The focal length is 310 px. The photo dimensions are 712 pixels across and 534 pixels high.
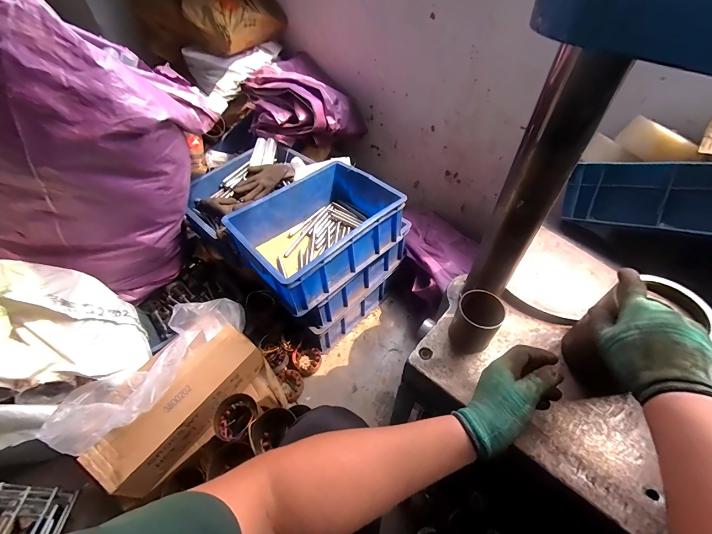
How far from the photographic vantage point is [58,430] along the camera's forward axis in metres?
0.590

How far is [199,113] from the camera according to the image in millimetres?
771

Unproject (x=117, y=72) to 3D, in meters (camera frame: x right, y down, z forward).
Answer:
(-0.407, -0.333, 0.535)

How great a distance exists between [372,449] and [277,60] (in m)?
1.308

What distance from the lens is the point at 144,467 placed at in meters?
0.640

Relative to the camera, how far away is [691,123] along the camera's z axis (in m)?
0.678

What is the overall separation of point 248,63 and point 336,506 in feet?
4.481

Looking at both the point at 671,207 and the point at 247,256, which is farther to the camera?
the point at 247,256

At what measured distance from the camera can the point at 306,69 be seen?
47.36 inches

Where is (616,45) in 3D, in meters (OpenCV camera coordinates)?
(0.232, -0.197, 0.278)

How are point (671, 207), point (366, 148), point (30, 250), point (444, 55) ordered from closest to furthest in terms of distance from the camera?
point (671, 207)
point (30, 250)
point (444, 55)
point (366, 148)

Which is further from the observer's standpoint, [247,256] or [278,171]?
[278,171]

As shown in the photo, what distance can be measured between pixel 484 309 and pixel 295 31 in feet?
4.275

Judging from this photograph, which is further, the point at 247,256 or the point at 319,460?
the point at 247,256

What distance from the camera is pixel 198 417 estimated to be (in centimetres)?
70.1

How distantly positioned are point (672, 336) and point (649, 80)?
0.657m

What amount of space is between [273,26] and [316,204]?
0.788 metres

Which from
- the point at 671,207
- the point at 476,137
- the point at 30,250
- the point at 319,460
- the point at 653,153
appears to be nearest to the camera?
the point at 319,460

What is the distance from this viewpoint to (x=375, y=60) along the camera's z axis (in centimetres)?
107.1

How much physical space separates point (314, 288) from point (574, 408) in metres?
0.541

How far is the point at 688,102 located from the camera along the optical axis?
26.19 inches

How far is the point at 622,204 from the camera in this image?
59.0 cm

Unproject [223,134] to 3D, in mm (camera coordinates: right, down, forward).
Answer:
(-528, -530, 1248)
